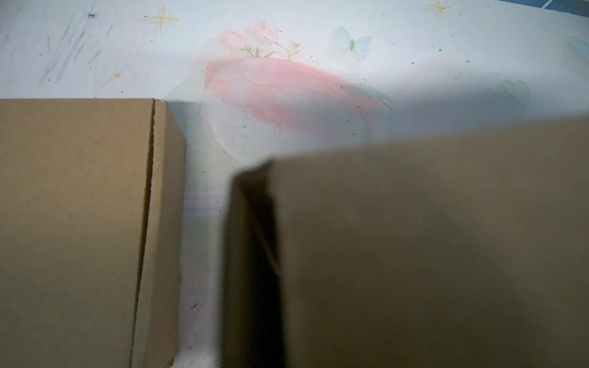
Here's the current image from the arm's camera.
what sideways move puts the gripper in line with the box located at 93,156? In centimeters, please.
Estimate: 10.4 centimetres to the left.

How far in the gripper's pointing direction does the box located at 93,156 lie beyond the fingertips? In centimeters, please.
5.1 centimetres in the pointing direction.

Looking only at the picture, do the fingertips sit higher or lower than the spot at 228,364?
The fingertips are higher in the picture.

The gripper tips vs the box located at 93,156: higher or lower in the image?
In the image, the gripper tips appear lower than the box located at 93,156.

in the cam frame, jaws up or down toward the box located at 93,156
Up from the camera's view.

